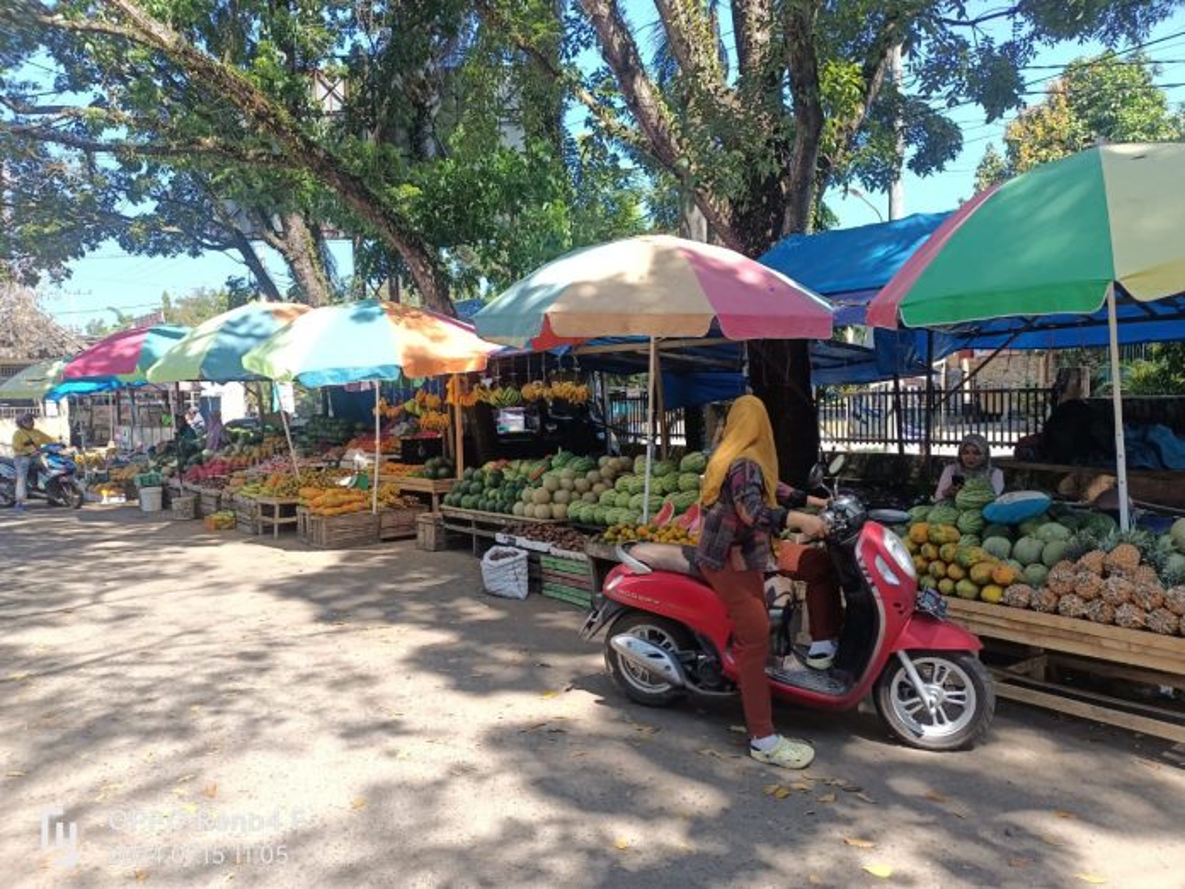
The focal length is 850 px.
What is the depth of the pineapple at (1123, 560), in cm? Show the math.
Edge pixels: (1105, 558), (1141, 558)
True size ≈ 18.7 cm
Apparent size = 1141 − 1105 = 36 px
Distance from the camera = focal length × true size / apparent size = 850 × 18.7 / 36 = 441.5 cm
